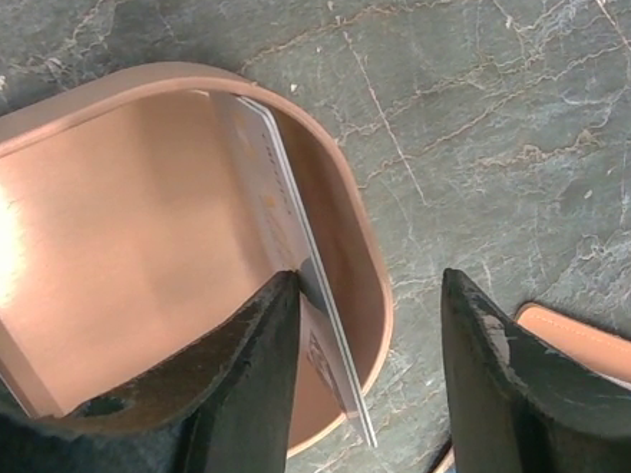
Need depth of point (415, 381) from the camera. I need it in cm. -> About 22.8 cm
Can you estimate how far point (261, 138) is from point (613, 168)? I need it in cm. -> About 14.7 cm
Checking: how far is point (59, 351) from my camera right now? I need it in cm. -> About 17.6 cm
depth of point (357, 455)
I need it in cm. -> About 23.3 cm
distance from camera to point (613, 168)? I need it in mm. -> About 220 mm
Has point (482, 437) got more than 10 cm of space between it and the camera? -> No
